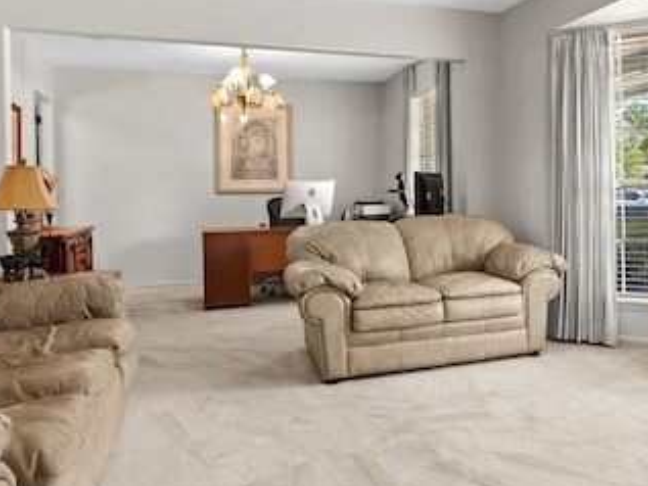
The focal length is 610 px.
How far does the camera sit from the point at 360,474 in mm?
2588

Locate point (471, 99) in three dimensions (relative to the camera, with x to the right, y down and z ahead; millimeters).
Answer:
(1284, -1253, 5118)

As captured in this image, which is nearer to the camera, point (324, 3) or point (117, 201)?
point (324, 3)

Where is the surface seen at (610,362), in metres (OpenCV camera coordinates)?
(1.90, 0.80, 3.86)

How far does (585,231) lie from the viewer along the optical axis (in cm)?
428

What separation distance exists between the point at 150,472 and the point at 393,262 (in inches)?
89.6

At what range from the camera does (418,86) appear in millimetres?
7117

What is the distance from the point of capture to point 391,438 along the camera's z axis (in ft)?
9.67

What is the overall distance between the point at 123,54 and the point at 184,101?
1.10 m

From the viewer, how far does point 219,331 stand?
540 cm

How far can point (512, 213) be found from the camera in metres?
5.09

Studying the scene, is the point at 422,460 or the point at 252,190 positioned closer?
the point at 422,460

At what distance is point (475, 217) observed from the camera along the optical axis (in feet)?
16.0

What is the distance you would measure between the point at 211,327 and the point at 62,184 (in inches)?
125

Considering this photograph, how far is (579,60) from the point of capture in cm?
423

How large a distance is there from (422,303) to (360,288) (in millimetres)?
412

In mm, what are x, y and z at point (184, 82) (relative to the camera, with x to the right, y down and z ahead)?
(-1628, -1973, 7780)

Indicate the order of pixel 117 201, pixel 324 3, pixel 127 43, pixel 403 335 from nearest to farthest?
pixel 403 335 → pixel 324 3 → pixel 127 43 → pixel 117 201

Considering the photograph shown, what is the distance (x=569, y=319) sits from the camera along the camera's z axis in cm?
441

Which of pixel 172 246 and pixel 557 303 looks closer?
pixel 557 303

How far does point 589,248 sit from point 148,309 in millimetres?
4269

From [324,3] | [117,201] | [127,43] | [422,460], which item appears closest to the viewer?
[422,460]

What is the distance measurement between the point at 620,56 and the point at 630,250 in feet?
4.85
